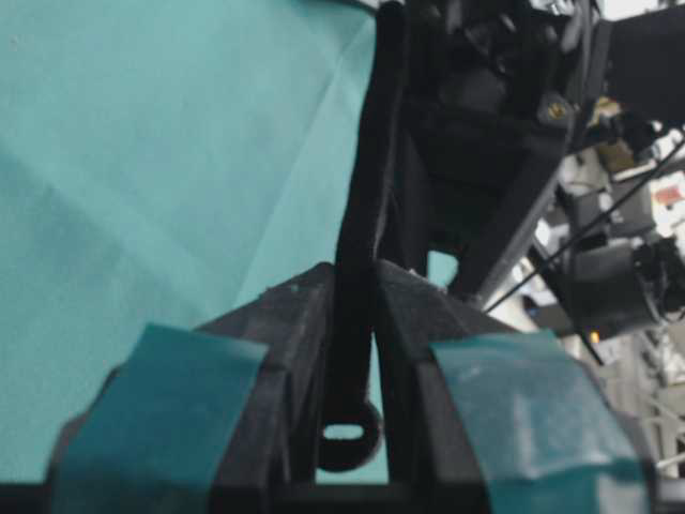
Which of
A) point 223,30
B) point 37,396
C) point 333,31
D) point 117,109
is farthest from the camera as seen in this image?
point 333,31

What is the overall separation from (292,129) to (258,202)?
99 mm

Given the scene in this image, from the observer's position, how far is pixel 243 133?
1.630 feet

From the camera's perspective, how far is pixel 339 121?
617 mm

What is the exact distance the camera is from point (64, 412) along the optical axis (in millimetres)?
311

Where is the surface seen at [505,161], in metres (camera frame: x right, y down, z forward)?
(0.059, -0.031, 0.232)

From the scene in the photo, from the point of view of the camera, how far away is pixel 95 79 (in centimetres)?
39.7

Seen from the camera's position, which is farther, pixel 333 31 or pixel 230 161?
pixel 333 31

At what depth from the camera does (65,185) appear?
1.162ft

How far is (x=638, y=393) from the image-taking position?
3.54m

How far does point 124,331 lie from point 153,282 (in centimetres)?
3.7

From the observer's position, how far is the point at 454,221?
0.25m

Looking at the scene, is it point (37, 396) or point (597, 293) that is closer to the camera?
point (37, 396)

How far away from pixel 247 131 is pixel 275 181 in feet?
0.14

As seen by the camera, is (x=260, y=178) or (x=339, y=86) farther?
(x=339, y=86)

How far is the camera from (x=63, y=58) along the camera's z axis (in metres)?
0.38

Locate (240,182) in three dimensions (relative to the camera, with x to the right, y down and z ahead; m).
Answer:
(-0.064, -0.048, 0.473)

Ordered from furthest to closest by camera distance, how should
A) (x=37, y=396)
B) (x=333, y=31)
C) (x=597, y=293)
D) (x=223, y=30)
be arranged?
(x=597, y=293)
(x=333, y=31)
(x=223, y=30)
(x=37, y=396)

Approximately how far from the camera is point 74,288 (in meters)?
0.34

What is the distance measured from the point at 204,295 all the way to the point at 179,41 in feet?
0.61

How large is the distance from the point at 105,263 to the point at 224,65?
0.698ft

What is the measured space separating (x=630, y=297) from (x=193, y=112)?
740mm

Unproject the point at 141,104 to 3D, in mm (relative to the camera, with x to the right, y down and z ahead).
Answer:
(-118, -91, 421)
